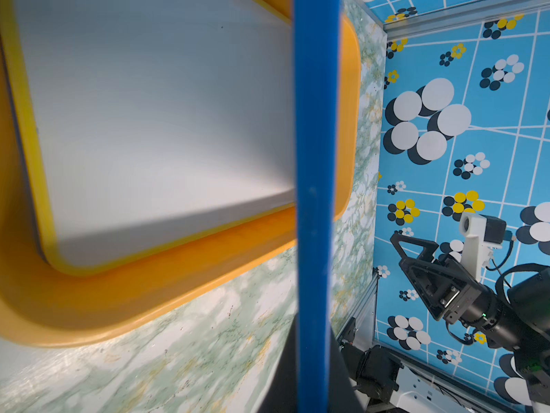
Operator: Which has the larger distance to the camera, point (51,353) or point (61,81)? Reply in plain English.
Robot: Point (51,353), by depth.
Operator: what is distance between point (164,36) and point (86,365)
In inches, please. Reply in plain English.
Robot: It's about 9.4 in.
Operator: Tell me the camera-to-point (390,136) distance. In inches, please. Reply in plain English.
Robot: 26.3 in, roughly.
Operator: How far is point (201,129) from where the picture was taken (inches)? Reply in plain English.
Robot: I'd say 8.5 in.
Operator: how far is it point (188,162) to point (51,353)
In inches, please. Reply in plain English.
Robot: It's about 6.0 in.
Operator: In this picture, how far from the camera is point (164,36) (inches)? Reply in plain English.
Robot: I'd estimate 7.2 in.
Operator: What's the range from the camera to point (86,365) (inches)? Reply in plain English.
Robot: About 7.9 in from the camera.
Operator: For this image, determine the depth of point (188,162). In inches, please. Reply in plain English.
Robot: Looks like 8.3 in.
